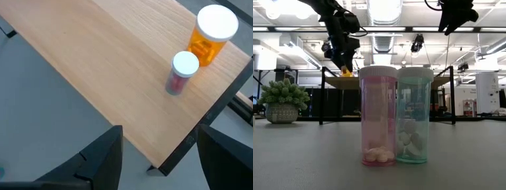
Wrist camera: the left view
(1) Lateral shift needed to align the end effector with the orange bottle at (215,31)? Answer in mm.
Solution: 63 millimeters to the right
(2) Find the gripper-frame vertical offset from the pointing axis to the orange bottle at (215,31). Answer in mm.
Solution: 45 millimeters up
(3) Does the TCP fall short of the orange bottle at (215,31) after 90 millimeters along its heading? Return a boolean.
Solution: true
